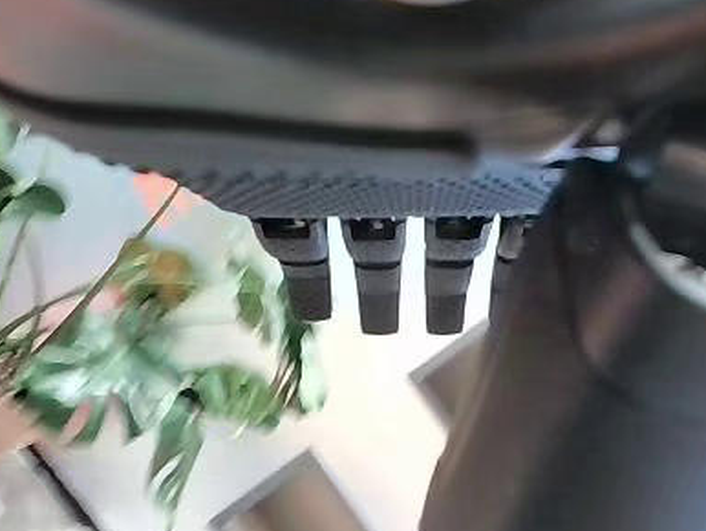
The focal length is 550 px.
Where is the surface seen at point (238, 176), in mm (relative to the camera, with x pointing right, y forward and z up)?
(-16, 83, 12)

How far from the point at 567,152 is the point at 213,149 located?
0.139 ft

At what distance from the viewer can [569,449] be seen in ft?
0.186

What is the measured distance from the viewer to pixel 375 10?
0.180 feet

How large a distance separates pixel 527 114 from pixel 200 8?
0.108ft

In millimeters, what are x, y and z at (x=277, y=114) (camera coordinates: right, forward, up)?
(-8, 65, 16)

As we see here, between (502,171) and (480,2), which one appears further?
(502,171)

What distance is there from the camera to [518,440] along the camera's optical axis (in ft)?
0.207

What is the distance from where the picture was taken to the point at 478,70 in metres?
0.056

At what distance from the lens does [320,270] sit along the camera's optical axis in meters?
0.163

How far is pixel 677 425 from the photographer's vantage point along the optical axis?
0.167 ft

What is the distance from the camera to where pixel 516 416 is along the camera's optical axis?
0.063 m

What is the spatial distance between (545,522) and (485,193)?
0.049m

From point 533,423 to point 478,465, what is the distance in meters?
0.014

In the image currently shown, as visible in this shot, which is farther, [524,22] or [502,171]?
[502,171]

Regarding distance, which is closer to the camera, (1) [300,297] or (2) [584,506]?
(2) [584,506]

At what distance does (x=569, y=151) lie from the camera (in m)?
0.062
